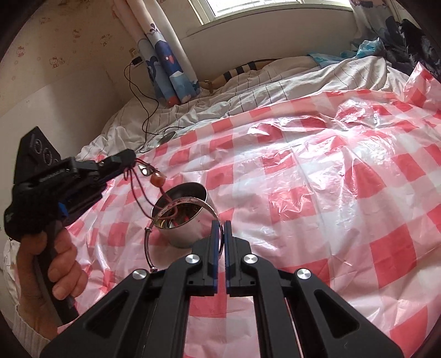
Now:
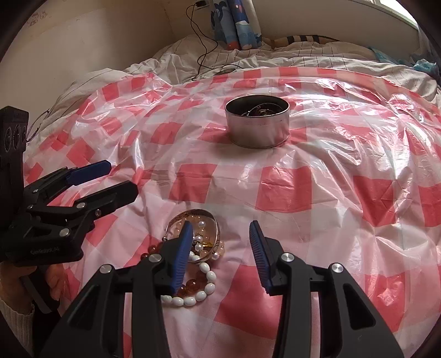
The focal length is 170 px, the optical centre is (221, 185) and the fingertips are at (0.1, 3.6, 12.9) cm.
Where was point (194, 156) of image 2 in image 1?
[139, 263]
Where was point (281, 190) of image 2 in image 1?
[205, 298]
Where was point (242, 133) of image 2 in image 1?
[171, 239]
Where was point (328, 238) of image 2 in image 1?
[240, 343]
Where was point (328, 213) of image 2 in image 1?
[238, 322]
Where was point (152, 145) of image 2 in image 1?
[110, 247]
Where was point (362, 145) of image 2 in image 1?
[289, 223]
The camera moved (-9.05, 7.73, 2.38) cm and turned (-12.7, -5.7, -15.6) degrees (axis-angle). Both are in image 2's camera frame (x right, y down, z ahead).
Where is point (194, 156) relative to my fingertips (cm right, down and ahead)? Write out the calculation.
In image 1: (139, 263)
Lens distortion: too large to triangulate
Depth ≈ 23.8 cm
Right of the camera = (x - centre x) × depth / focal length = (194 - 221) × 23.8 / 170 = -3.8 cm
Down from the camera = (y - centre y) × depth / focal length = (156 - 185) × 23.8 / 170 = -4.1 cm
From the fingertips = (right, down, depth) - fingertips = (-3.8, -4.1, 23.8) - (0.1, 3.6, 12.9) = (-3.9, -7.7, 10.9) cm
If I closed now, would that point be between the fingertips? no
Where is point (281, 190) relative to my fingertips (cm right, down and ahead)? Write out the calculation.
In image 1: (205, 298)
Lens distortion: too large to triangulate
Depth ≈ 16.2 cm
Right of the camera ≈ 6.0 cm
Down from the camera ≈ 0.5 cm
From the fingertips = (right, down, depth) - fingertips = (6.0, 0.5, 16.2) - (0.1, 3.6, 12.9) = (5.9, -3.1, 3.3) cm
If I closed now, would that point be between the fingertips? no
